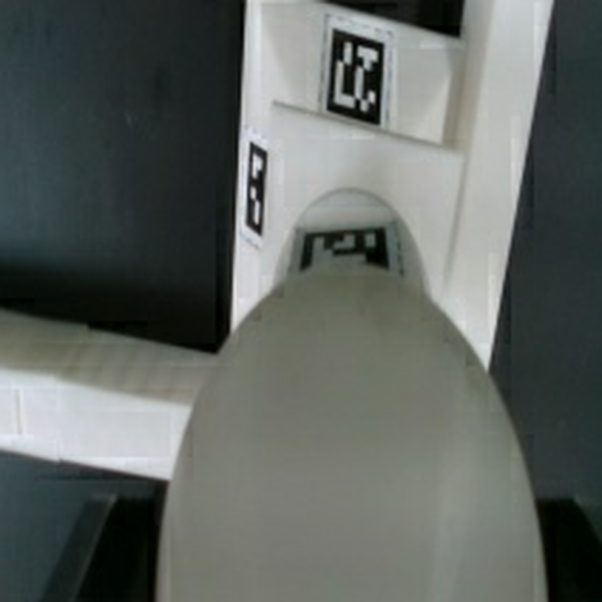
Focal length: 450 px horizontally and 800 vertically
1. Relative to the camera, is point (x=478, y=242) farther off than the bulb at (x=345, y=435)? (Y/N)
Y
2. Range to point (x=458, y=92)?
roughly 17.3 centimeters
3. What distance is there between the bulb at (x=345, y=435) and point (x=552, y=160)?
roughly 16.7 centimeters
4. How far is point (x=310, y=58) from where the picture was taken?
roughly 16.7 centimeters
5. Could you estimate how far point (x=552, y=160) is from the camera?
roughly 19.2 centimeters
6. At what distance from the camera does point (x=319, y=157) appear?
roughly 12.8 centimeters
